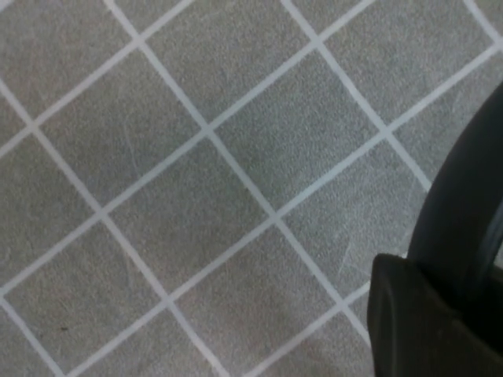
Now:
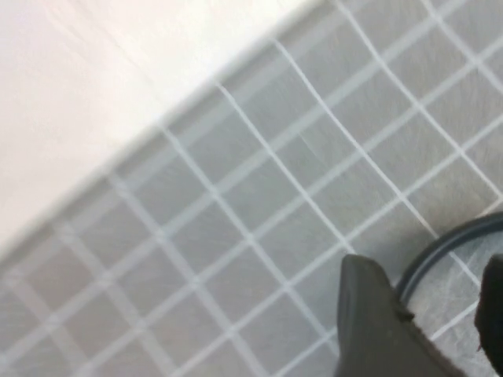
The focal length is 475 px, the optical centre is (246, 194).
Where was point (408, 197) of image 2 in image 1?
out of view
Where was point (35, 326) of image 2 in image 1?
out of view
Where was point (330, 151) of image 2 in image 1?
out of view
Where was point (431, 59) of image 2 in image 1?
out of view
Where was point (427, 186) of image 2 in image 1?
out of view
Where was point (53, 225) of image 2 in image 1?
out of view
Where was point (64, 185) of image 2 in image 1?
out of view
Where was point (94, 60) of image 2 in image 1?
out of view
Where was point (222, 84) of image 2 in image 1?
out of view
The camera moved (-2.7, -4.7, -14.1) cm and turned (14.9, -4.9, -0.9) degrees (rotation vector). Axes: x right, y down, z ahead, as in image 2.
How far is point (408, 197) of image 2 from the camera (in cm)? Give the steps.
In image 1: out of view, so can't triangulate
Depth by eye ≈ 31.7 cm
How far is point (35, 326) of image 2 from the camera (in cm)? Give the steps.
In image 1: out of view, so can't triangulate
Depth by eye ≈ 33.6 cm
